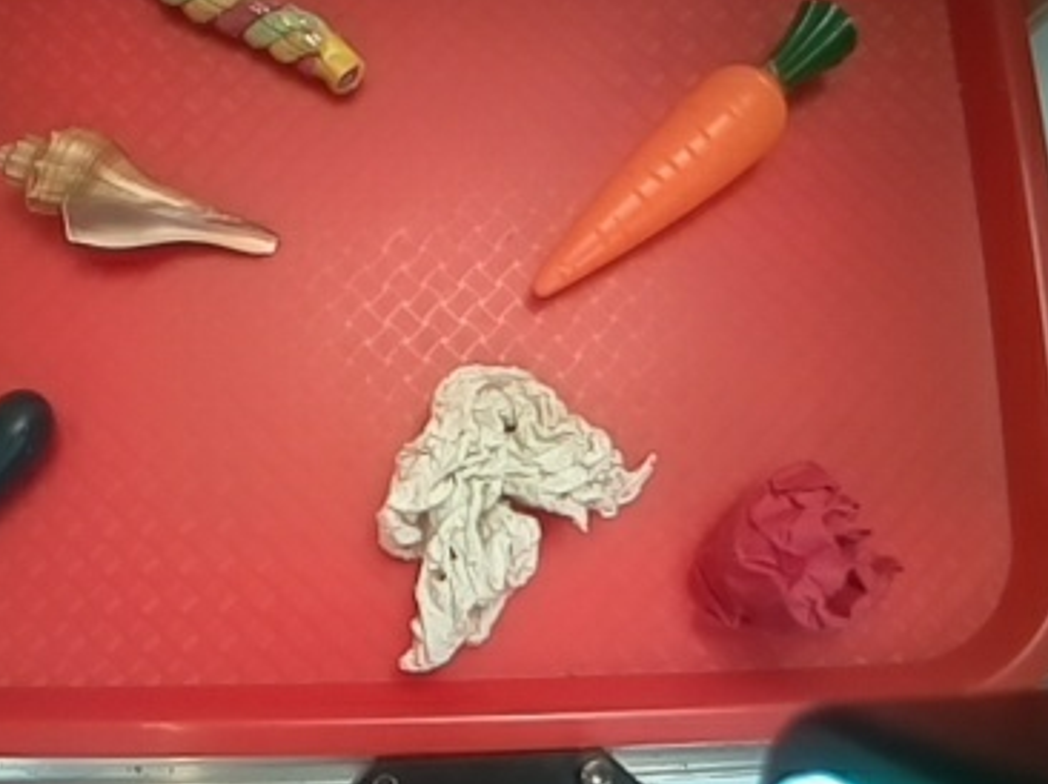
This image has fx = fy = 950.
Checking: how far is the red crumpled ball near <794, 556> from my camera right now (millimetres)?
about 250 mm
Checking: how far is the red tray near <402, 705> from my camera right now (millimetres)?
about 268 mm
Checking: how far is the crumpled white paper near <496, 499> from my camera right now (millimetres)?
about 264 mm
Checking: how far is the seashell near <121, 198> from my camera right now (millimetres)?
about 273 mm
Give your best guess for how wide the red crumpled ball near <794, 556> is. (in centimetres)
about 5.1 cm
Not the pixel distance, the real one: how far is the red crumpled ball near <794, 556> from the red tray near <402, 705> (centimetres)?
about 11.5 cm
